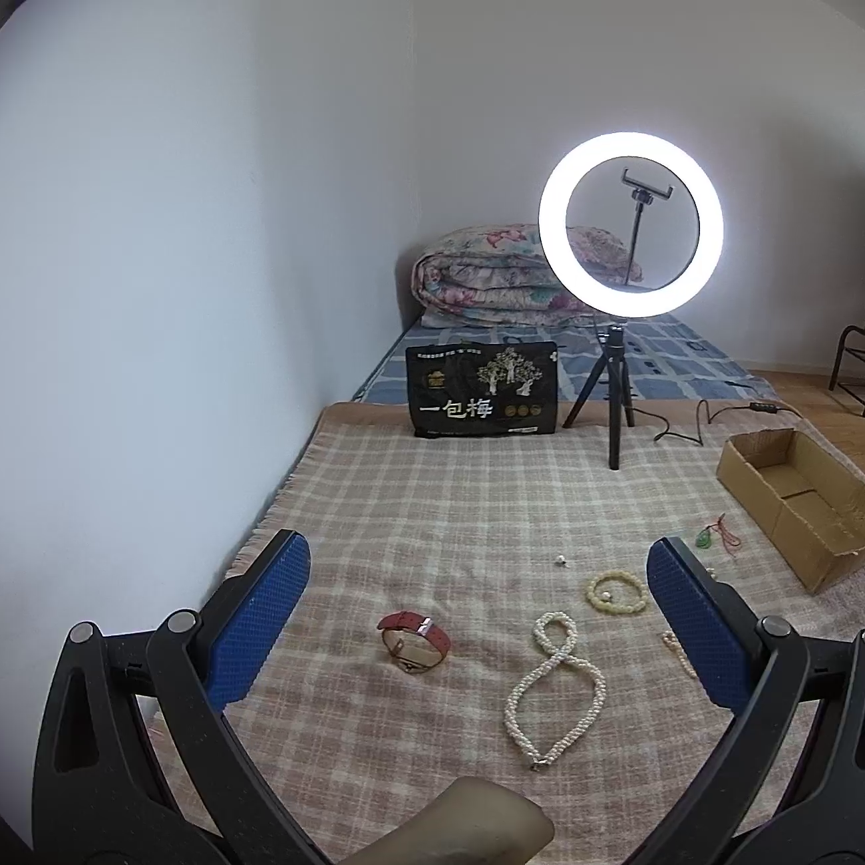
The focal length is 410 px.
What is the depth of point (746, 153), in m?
1.260
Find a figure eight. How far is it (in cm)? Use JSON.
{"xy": [557, 686], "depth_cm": 28.2}
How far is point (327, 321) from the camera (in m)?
0.716
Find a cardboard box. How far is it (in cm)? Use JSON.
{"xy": [806, 506], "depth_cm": 42.4}
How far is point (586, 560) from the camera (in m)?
0.409
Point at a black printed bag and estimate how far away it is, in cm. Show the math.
Location: (482, 390)
Endpoints: (407, 391), (558, 387)
Size in the image = sqrt((558 - 407)**2 + (391 - 387)**2) = 151 px
Actual size ~ 23.3 cm
Depth = focal length * actual size / size in the image = 410 * 23.3 / 151 = 63.3 cm
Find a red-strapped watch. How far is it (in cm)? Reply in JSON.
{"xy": [415, 643], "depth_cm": 30.0}
